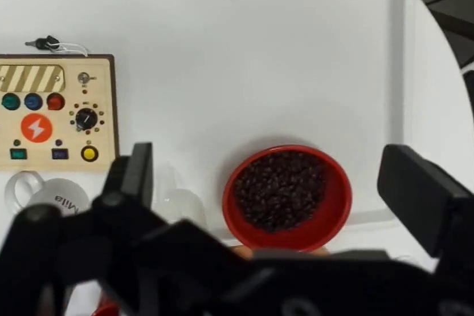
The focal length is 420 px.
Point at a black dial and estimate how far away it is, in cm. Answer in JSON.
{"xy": [85, 115], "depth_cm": 51.3}
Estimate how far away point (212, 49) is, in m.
0.522
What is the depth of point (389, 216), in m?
0.588
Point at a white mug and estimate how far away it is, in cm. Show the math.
Position in the image: (57, 192)
Edge pixels: (4, 191), (86, 195)
Apparent span = sqrt((86 - 4)**2 + (195 - 191)**2) = 82 px
Real span ~ 10.6 cm
Depth = focal length * real span / apparent span = 420 * 10.6 / 82 = 54.3 cm
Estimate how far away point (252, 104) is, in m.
0.543
